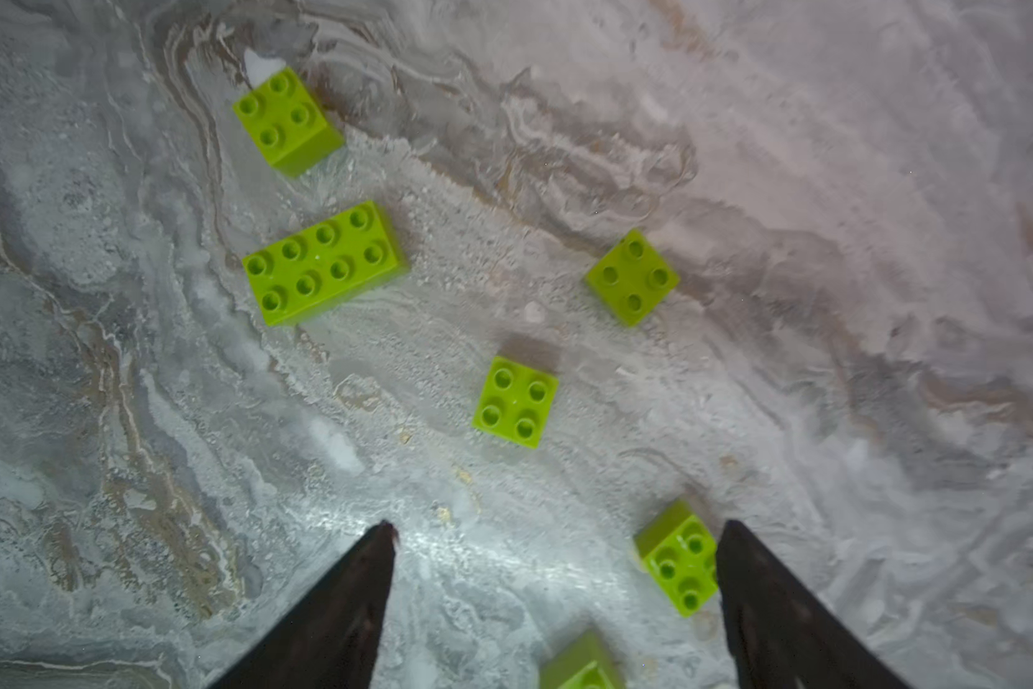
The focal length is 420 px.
Width-wise, the long lime-green lego brick at (344, 255) comes in at 3.5 cm.
The distance between the lens and the long lime-green lego brick at (344, 255) is 19.1 cm.
The length of the long lime-green lego brick at (344, 255) is about 6.5 cm.
